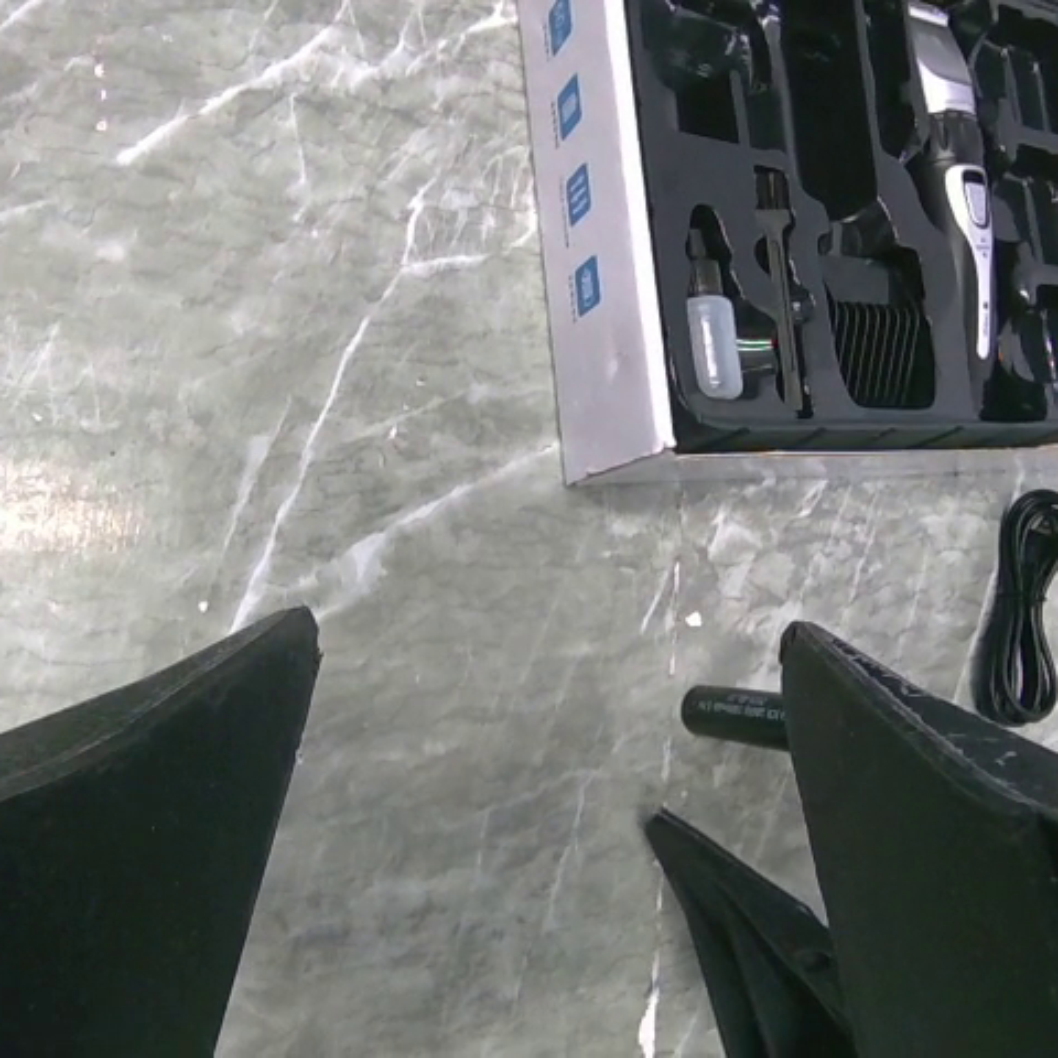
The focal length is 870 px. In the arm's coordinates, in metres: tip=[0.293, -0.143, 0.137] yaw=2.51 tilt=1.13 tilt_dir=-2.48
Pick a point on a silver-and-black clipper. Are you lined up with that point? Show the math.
Silver-and-black clipper: pixel (953, 186)
Spot straight below the gripper: (356, 656)
Error right in the image ≈ 0.206 m
Error up in the image ≈ 0.186 m
Image right, in the arm's axes = (cos(yaw), sin(yaw)) = (cos(2.51), sin(2.51)) = (-0.807, 0.590)
Image up, in the arm's axes = (-sin(yaw), cos(yaw)) = (-0.590, -0.807)
Move = error right * image right + error up * image up = 0.206 * (-0.807, 0.590) + 0.186 * (-0.590, -0.807) = (-0.276, -0.029) m
Target = tip + move = (0.293, -0.143) + (-0.276, -0.029) = (0.017, -0.172) m
Distance to move = sqrt((-0.276)^2 + (-0.029)^2) = 0.278 m
Lined up (within 0.02 m)? 0.278 >= 0.02, so no
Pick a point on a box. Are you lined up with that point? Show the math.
Box: pixel (635, 417)
Spot straight below the gripper: (356, 656)
Error right in the image ≈ 0.062 m
Error up in the image ≈ 0.068 m
Image right, in the arm's axes = (cos(yaw), sin(yaw)) = (cos(2.51), sin(2.51)) = (-0.807, 0.590)
Image up, in the arm's axes = (-sin(yaw), cos(yaw)) = (-0.590, -0.807)
Move = error right * image right + error up * image up = 0.062 * (-0.807, 0.590) + 0.068 * (-0.590, -0.807) = (-0.090, -0.018) m
Target = tip + move = (0.293, -0.143) + (-0.090, -0.018) = (0.203, -0.161) m
Distance to move = sqrt((-0.090)^2 + (-0.018)^2) = 0.092 m
Lined up (within 0.02 m)? 0.092 >= 0.02, so no
